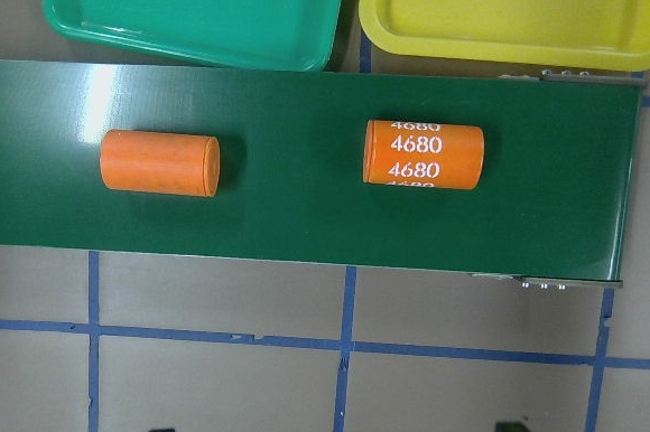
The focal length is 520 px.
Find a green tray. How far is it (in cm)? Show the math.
Location: (20, 125)
Edge pixels: (277, 258), (287, 71)
Span in pixels = √((287 − 277)² + (258 − 71)²) = 187 px
Actual span ≈ 14.5 cm
Depth = focal length × actual span ÷ span in pixels = 520 × 14.5 ÷ 187 = 40.3 cm
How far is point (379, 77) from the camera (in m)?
0.399
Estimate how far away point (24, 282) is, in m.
0.507
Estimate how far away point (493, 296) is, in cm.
48.4
